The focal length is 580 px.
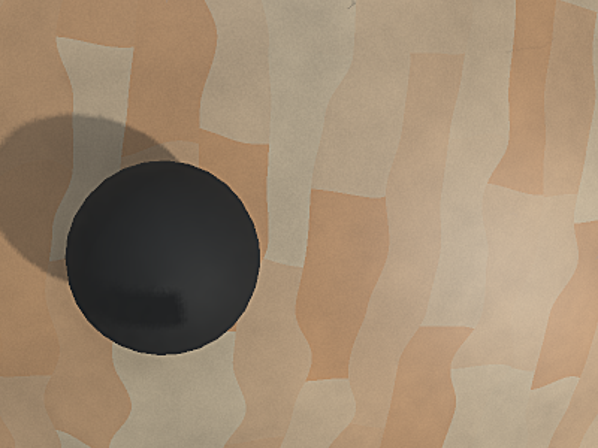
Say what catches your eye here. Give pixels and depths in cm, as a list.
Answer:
- ball (162, 257): 16.1 cm

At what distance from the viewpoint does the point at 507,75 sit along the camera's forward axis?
239mm

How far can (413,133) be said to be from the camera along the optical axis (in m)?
0.236

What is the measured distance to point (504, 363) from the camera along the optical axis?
273 millimetres

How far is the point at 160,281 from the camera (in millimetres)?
161

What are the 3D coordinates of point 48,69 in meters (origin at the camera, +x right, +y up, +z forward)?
(-0.094, 0.061, 0.202)

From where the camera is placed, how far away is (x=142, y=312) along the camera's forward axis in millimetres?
164

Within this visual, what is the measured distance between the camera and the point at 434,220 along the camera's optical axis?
9.73 inches

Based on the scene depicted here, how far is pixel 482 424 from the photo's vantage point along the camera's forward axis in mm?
280

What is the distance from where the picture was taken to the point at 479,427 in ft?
0.920
